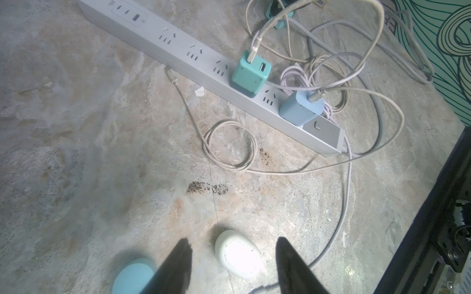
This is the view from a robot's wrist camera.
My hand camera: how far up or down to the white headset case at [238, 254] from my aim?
Move 10.1 cm down.
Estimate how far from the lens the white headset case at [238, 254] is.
Estimated at 19.3 cm.
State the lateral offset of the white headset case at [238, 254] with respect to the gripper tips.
For the white headset case at [238, 254]: 0.7 cm to the right.
